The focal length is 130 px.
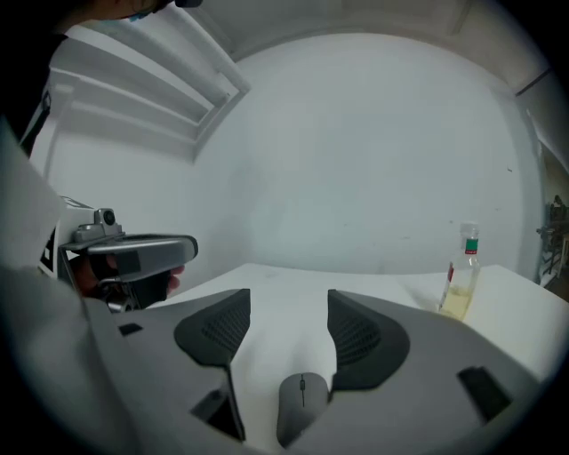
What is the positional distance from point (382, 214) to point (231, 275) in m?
0.672

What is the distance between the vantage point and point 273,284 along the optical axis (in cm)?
42.5

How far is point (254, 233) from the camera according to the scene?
0.706 m

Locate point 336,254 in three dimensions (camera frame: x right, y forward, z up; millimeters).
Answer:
(228, 584, -135)

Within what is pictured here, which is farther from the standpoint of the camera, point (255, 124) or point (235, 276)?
point (255, 124)

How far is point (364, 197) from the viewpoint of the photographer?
52.1 centimetres

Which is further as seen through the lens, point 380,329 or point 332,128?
point 332,128

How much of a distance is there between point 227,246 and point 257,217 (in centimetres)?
28.9

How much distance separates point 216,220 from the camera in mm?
782

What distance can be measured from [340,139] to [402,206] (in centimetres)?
39.8

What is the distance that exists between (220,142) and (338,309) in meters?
0.947

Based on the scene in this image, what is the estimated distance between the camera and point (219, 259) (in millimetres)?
812

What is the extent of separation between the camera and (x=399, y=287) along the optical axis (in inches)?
12.43

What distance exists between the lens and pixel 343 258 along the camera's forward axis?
574mm

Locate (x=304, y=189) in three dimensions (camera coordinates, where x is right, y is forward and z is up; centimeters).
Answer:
(8.3, 60.1, 16.2)

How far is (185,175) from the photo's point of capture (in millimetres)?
690

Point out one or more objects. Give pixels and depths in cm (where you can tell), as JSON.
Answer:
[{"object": "bottle", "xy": [461, 283]}, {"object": "mouse", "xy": [301, 404]}, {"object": "white table", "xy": [284, 288], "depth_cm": 40.1}]

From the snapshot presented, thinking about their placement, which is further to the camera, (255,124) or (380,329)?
(255,124)
